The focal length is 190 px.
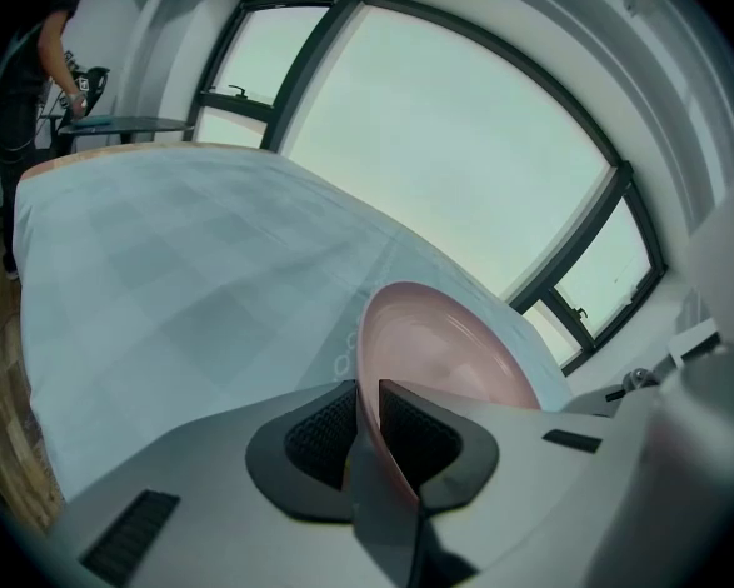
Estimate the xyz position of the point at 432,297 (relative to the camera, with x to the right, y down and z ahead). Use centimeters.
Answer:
(7.8, 0.4, 21.9)

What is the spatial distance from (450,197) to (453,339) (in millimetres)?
842

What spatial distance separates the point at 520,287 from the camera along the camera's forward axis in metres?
0.899

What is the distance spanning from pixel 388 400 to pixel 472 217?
0.984m

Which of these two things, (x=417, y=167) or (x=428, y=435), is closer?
(x=428, y=435)

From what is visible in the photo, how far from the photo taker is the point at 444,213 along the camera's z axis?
33.34 inches

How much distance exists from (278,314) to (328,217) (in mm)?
257

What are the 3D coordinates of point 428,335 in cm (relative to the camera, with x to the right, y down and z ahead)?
(6.5, 4.5, 19.3)

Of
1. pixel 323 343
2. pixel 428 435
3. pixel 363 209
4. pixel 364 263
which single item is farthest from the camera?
pixel 363 209

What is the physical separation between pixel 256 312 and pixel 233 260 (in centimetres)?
6.2

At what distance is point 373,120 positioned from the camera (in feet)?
2.335

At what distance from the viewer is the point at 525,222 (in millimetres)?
746

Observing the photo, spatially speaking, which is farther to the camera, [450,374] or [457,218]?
[457,218]

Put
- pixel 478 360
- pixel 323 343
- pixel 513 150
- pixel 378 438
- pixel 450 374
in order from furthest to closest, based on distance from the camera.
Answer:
pixel 513 150
pixel 478 360
pixel 450 374
pixel 323 343
pixel 378 438

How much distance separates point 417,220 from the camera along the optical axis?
90.2cm

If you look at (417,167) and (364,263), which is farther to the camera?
(417,167)

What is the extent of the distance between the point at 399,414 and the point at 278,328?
10.0cm

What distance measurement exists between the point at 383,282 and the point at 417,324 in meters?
0.091

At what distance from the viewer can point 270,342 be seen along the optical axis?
0.122 meters

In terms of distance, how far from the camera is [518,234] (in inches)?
30.96

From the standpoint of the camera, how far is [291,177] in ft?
1.418

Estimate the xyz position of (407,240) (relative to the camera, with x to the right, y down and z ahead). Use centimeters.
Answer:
(11.1, -14.8, 50.7)

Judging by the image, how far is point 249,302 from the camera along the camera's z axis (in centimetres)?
13.4
